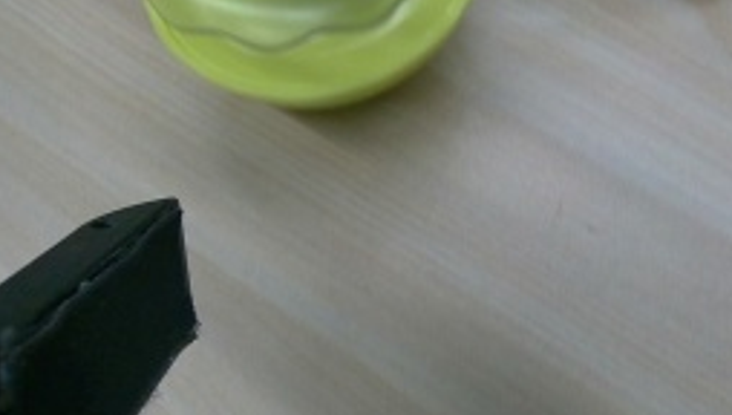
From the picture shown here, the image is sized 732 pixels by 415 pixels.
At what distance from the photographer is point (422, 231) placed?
0.17m

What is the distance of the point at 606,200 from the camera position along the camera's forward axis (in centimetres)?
16.6

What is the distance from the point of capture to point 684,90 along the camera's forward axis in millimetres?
173

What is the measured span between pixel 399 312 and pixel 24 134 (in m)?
0.12

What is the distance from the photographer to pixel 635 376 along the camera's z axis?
0.15m

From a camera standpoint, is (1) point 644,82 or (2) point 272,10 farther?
(1) point 644,82

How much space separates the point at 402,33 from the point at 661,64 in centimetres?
8.5

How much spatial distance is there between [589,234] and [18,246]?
156 millimetres

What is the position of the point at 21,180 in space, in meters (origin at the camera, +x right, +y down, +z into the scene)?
(-0.097, -0.008, 0.190)

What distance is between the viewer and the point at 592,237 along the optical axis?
16.4 cm

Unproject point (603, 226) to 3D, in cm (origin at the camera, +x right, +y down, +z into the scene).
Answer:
(6.5, 0.5, 16.4)

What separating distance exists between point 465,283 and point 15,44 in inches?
6.18

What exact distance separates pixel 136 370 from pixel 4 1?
17.9 cm

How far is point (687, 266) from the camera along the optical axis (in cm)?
15.8

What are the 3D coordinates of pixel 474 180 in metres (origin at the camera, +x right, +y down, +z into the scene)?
(0.031, -0.008, 0.173)

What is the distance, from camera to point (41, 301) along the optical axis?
6.7 cm

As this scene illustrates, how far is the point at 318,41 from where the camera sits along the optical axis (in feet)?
0.48

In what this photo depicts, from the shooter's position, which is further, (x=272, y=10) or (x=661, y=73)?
(x=661, y=73)

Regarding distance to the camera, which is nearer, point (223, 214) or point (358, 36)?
point (358, 36)

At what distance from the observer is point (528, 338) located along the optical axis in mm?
158

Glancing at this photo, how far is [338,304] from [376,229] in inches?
0.88
